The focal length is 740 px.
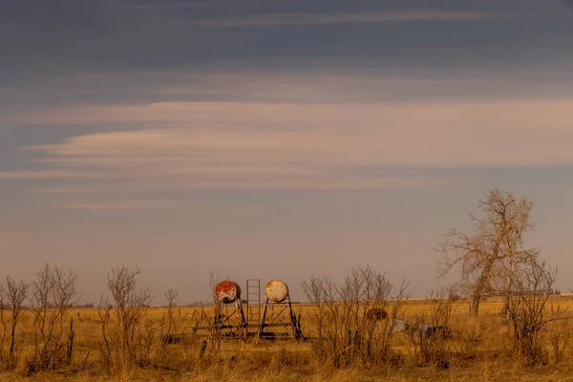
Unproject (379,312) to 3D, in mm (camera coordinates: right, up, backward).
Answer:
(2995, -3916, -23766)

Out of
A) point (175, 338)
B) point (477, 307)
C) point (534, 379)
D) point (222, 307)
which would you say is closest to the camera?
point (534, 379)

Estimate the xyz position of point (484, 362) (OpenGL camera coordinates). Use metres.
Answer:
(5.89, -5.10, -21.97)

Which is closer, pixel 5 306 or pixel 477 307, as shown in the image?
pixel 5 306

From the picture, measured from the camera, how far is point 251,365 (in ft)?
76.7

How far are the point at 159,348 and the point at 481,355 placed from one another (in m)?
10.7

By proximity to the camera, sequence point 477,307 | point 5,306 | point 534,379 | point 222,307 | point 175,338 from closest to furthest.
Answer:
point 534,379 < point 5,306 < point 175,338 < point 222,307 < point 477,307

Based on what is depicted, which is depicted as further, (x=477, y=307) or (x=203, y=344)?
(x=477, y=307)

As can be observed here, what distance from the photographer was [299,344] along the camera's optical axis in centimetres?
3275

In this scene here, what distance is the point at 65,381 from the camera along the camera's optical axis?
21.2m

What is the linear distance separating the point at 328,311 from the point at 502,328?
56.2 feet

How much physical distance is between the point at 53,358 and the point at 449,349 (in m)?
12.5

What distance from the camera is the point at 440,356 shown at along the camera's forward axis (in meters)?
23.2

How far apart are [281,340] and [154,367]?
500 inches

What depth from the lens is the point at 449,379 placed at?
21.0 metres

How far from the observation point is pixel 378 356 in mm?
23188

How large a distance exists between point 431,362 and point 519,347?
292 centimetres

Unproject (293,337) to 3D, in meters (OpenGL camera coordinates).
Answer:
(0.34, -6.95, -35.03)

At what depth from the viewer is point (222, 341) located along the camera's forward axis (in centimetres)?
3488

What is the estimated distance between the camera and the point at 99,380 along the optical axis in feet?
68.8

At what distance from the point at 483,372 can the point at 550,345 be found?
34.5ft

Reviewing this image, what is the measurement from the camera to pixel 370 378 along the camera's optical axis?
840 inches
